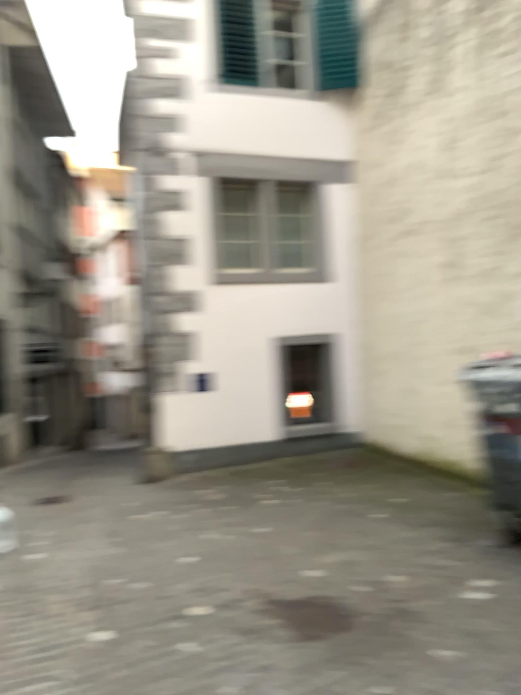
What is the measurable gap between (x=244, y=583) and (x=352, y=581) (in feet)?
2.34

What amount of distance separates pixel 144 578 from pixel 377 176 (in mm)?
3198

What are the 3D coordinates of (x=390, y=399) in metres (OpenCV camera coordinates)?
(0.48, 0.20, 2.17)

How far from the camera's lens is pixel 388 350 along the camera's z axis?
87.0 inches

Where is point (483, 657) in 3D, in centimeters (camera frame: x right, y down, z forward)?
(102, 143, 270)

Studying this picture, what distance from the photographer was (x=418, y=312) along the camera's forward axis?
1845 millimetres

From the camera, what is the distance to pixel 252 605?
3541mm

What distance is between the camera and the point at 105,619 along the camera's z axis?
360 cm

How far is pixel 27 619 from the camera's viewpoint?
149 inches

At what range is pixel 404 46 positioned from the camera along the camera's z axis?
2.34m

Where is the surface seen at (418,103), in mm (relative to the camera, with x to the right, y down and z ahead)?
(516, -799, 1937)

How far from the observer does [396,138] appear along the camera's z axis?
2.19m

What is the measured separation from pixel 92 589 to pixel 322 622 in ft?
5.81

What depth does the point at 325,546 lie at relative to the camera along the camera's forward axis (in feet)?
14.6

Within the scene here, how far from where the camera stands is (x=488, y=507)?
4582mm

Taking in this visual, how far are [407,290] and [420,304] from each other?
5.2 inches

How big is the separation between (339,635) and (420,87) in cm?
262
